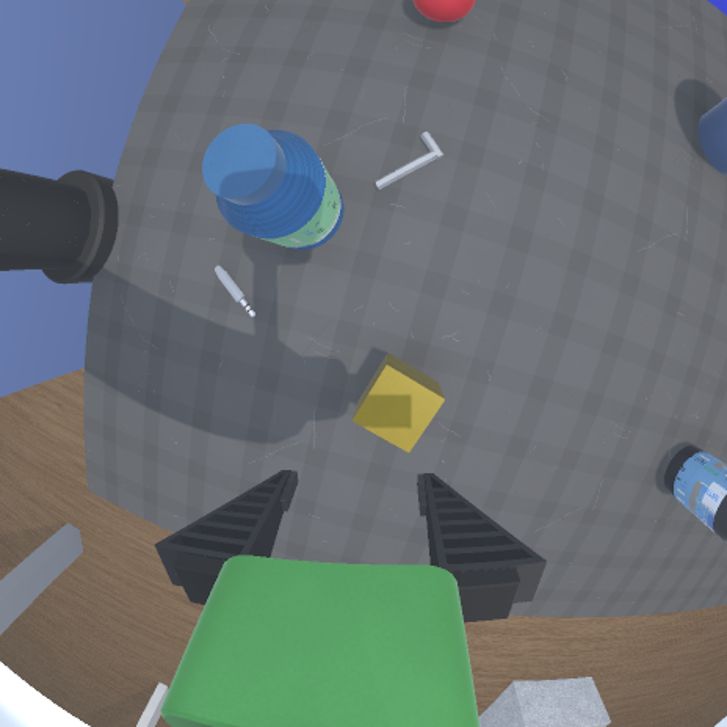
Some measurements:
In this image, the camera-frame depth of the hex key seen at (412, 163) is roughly 8.4in.
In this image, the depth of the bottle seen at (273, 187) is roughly 5.3in.
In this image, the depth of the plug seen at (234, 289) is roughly 9.3in.
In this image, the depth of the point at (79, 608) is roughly 52.1in.
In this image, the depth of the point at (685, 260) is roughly 8.3in.
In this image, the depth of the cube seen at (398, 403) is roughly 8.3in.
